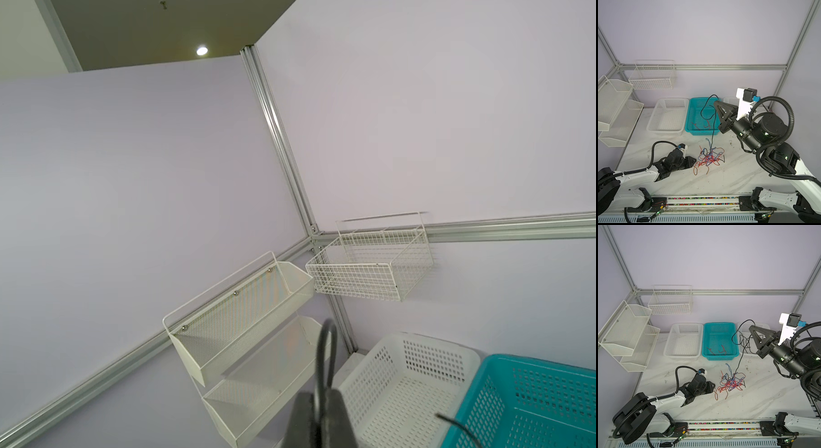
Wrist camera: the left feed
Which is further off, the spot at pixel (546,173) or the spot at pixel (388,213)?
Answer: the spot at pixel (388,213)
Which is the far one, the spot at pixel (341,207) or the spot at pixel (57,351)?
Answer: the spot at pixel (341,207)
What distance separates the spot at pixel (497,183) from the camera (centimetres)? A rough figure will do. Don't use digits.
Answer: fifty-four centimetres
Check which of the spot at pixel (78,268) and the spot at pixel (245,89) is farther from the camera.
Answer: the spot at pixel (245,89)
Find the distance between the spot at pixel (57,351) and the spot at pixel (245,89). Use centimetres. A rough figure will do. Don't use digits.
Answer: seventy-one centimetres
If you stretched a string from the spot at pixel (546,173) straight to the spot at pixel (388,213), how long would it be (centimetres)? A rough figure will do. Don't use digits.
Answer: thirty-three centimetres
